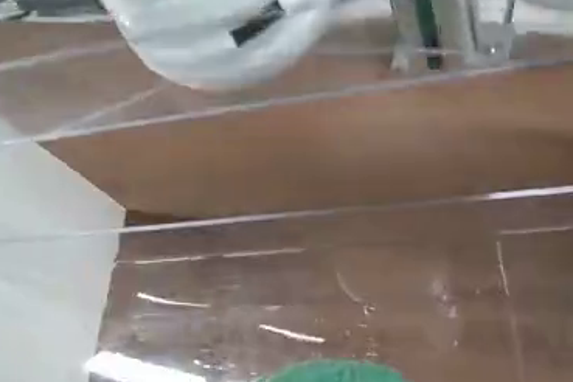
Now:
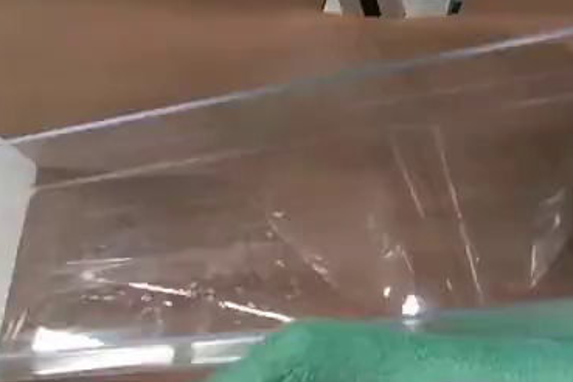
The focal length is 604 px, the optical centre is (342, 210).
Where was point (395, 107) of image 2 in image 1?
[459, 155]
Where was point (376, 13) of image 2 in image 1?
[438, 61]
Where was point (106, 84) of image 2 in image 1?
[188, 128]
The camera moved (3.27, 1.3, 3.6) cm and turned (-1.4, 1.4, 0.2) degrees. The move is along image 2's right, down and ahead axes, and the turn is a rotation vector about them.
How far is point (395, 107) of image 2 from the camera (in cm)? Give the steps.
In image 1: (459, 155)
Lens distortion: small
With the camera's turn undone = (459, 155) rotated by (1.4, -1.4, -0.2) degrees = (444, 140)
Shift in x = 444 − 395 = 49 px
Pixels from centre = 444 − 342 = 102 px
Depth = (focal length × move right − pixels from centre × move ahead) ÷ shift = (604 × 3.27 − 102 × 3.6) ÷ 49 = (1975.08 − 367.2) ÷ 49 = 1607.88 ÷ 49 = 32.8 cm
